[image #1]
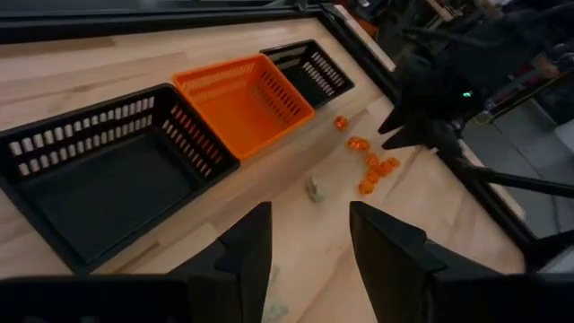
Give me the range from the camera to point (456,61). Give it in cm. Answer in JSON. {"result_cm": 32}
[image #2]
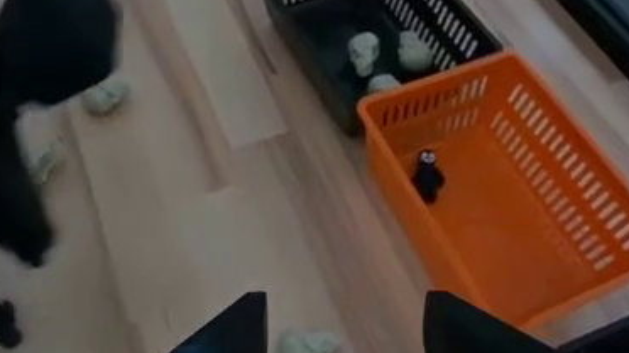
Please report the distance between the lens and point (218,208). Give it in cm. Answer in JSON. {"result_cm": 34}
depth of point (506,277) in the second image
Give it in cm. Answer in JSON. {"result_cm": 33}
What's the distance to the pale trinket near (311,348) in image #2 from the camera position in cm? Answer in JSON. {"result_cm": 29}
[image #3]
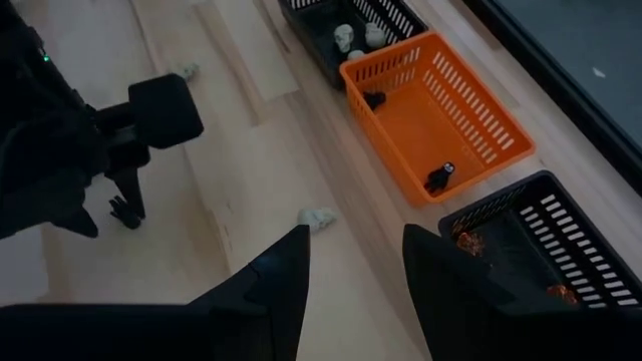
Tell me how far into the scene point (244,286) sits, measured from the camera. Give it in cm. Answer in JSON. {"result_cm": 6}
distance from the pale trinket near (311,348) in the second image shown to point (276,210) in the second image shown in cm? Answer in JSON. {"result_cm": 9}
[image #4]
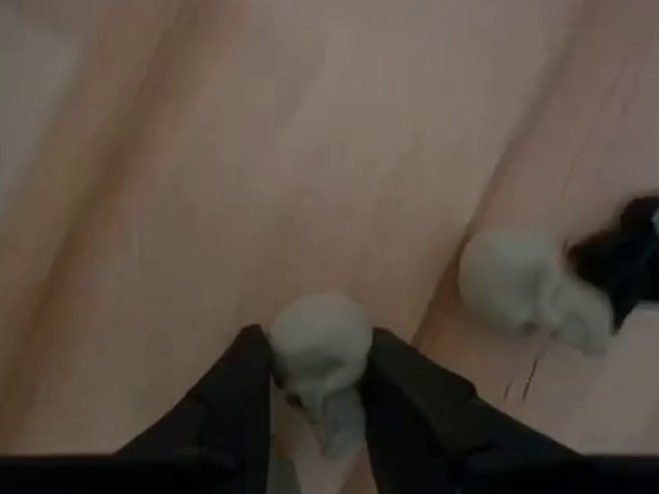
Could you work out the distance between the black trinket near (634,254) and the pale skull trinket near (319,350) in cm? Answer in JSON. {"result_cm": 7}
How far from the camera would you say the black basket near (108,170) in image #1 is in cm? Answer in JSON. {"result_cm": 27}
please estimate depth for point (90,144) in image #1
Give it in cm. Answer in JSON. {"result_cm": 26}
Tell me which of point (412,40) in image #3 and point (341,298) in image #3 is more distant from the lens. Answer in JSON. {"result": "point (412,40) in image #3"}
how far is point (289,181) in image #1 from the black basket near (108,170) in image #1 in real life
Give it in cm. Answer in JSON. {"result_cm": 20}
